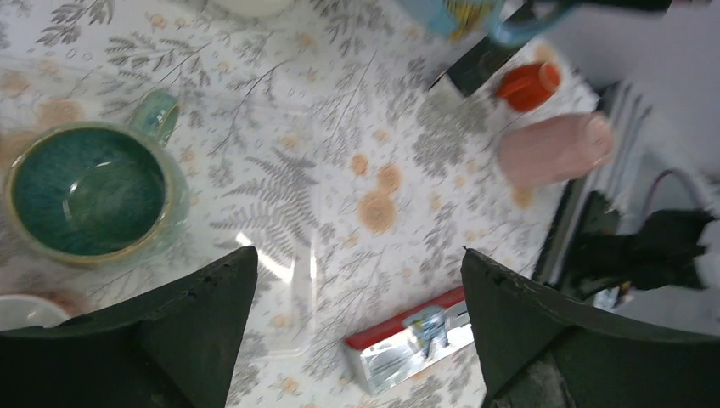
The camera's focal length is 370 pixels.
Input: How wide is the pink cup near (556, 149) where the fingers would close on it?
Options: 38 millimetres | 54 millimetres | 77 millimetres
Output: 77 millimetres
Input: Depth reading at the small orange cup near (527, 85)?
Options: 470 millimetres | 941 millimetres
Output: 470 millimetres
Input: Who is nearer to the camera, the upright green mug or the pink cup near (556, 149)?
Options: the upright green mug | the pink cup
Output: the upright green mug
